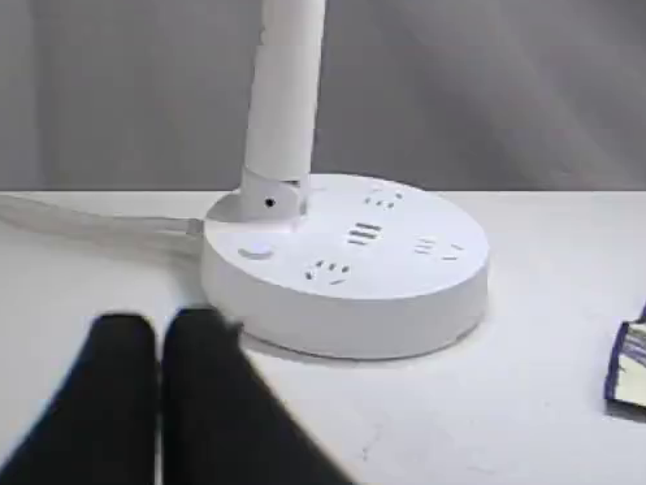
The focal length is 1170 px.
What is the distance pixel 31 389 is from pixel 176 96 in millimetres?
1022

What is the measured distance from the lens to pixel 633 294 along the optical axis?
25.39 inches

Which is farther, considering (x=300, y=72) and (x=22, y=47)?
(x=22, y=47)

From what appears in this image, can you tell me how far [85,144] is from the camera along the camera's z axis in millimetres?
1519

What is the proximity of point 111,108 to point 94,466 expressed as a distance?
1456mm

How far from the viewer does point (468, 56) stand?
1597mm

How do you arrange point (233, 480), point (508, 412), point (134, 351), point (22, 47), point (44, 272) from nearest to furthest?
1. point (233, 480)
2. point (134, 351)
3. point (508, 412)
4. point (44, 272)
5. point (22, 47)

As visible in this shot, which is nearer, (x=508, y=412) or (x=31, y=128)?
(x=508, y=412)

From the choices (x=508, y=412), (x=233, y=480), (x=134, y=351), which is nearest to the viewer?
(x=233, y=480)

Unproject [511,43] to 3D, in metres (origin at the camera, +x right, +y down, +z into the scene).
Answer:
(0.250, -0.267, 1.607)

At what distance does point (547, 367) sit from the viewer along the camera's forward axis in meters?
0.57

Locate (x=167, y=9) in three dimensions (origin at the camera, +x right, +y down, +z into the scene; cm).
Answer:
(-19.5, -29.5, 146.4)

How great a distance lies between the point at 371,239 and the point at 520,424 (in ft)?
0.41

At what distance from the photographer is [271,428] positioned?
3.67 inches

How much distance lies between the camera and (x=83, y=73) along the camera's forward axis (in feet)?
4.86

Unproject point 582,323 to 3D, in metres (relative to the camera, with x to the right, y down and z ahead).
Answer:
(0.126, 0.038, 0.616)

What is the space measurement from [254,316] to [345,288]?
46 millimetres

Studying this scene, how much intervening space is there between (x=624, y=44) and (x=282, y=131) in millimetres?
1155

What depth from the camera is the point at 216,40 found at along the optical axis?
1.49 m

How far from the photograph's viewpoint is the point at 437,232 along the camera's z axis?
2.047ft

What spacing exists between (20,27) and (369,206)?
93.5cm

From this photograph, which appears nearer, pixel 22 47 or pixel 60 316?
pixel 60 316

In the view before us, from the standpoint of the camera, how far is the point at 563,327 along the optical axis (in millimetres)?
609
